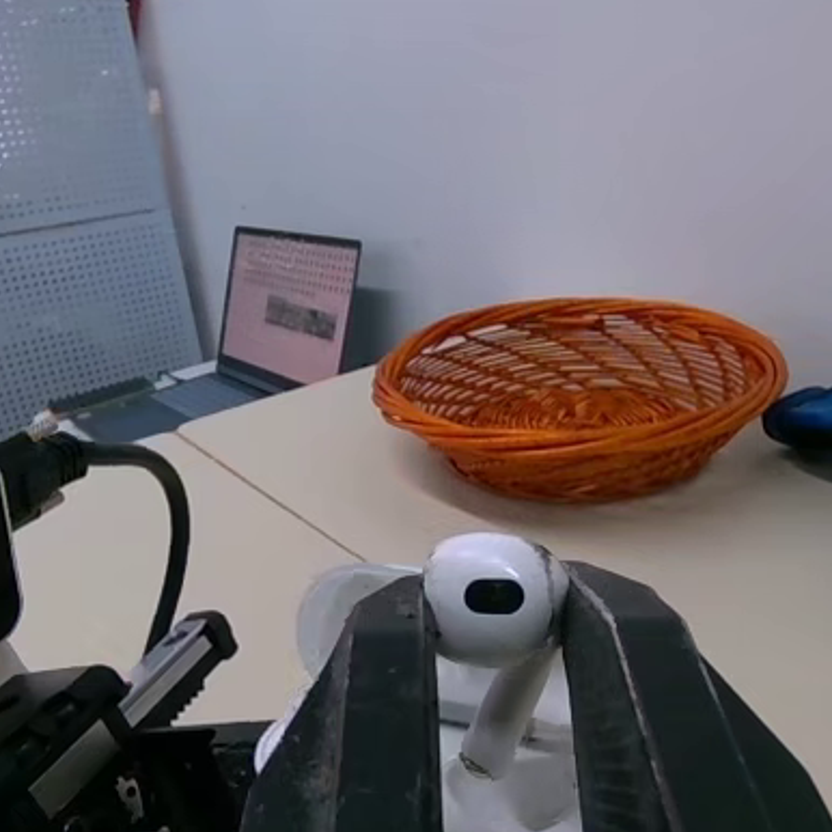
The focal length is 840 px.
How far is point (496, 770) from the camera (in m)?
0.111
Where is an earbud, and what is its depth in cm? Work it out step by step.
Position in the image: (492, 585)
Edges: (480, 665), (503, 536)
Size in pixels = sqrt((503 - 480)^2 + (665 - 536)^2) = 131 px
Actual size ≈ 1.5 cm
Distance = focal length * actual size / size in pixels = 840 * 1.5 / 131 = 9.6 cm
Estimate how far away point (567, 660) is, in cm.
9.1
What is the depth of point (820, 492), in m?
0.600
